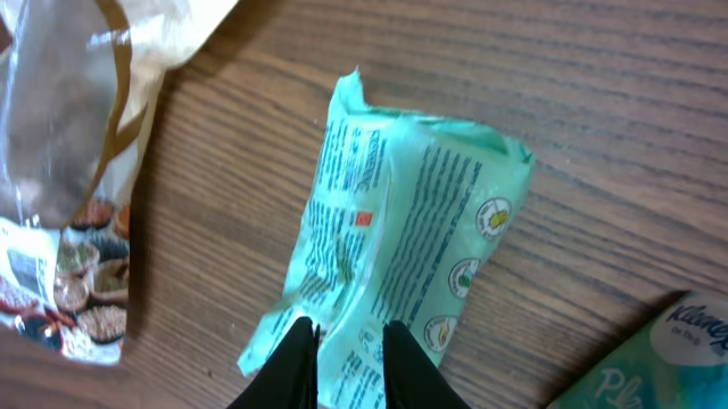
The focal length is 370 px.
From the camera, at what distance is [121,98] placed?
14.7 cm

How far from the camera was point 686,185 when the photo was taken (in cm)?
12.6

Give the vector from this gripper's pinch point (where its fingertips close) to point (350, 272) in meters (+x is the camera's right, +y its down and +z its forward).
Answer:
(-0.003, -0.011, 0.033)

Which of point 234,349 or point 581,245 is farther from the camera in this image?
point 234,349

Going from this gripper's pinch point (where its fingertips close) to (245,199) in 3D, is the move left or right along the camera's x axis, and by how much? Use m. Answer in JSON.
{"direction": "left", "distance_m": 0.051}

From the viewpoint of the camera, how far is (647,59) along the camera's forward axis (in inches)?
5.09

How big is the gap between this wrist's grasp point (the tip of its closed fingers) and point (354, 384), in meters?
0.045

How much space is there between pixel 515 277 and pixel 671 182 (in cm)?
6.2

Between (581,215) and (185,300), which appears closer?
(581,215)

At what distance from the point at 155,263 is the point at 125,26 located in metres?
0.102

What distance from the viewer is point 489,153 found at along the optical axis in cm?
10.7

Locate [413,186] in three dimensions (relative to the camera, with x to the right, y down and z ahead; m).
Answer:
(0.017, -0.005, 0.116)

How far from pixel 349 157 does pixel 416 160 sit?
0.077ft

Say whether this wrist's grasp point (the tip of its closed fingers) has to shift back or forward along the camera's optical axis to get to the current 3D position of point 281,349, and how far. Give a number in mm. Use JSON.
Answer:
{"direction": "back", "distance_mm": 20}

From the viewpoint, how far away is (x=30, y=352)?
0.625 ft

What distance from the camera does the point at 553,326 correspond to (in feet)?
0.444

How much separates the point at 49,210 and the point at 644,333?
21.4 cm

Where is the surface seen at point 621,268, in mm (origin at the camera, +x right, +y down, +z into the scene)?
(93, 24, 130)

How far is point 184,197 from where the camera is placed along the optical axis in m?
0.170

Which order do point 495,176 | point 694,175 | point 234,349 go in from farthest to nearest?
point 234,349 > point 694,175 > point 495,176

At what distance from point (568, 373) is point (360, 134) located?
0.379 ft

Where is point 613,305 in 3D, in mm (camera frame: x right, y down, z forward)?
(91, 37, 131)

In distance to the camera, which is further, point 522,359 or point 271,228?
point 271,228

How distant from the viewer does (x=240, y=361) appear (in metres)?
0.156

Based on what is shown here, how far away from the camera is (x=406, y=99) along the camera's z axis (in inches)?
5.82

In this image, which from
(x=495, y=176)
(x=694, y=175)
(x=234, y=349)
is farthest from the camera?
(x=234, y=349)

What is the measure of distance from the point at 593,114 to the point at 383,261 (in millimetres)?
93
